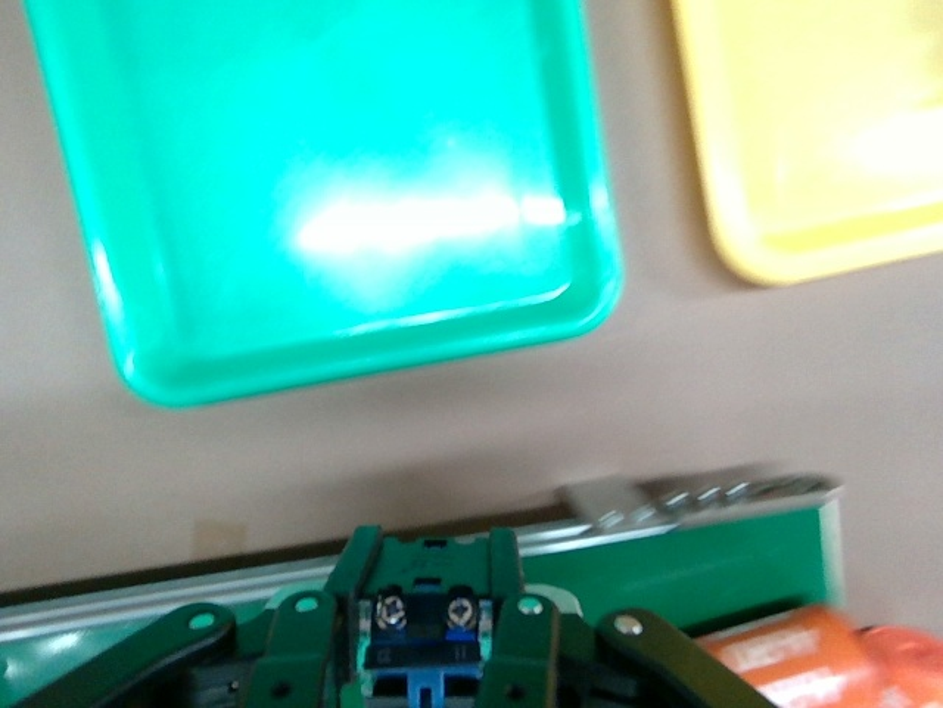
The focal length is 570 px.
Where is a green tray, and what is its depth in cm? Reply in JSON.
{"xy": [329, 191], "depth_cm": 29.4}
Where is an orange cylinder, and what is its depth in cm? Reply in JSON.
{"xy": [803, 660], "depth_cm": 25.0}
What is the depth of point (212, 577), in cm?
26.8
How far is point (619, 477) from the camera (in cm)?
31.9
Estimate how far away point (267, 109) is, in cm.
28.9
